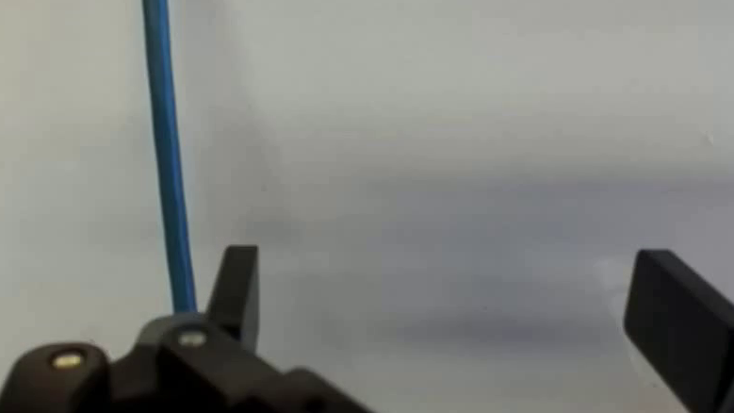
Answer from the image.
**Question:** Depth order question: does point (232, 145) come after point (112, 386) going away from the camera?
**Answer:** Yes

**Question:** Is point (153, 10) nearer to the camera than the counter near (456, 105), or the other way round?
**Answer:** Point (153, 10)

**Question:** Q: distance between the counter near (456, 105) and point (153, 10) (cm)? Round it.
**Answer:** 12 cm

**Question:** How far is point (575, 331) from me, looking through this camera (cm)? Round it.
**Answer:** 33 cm

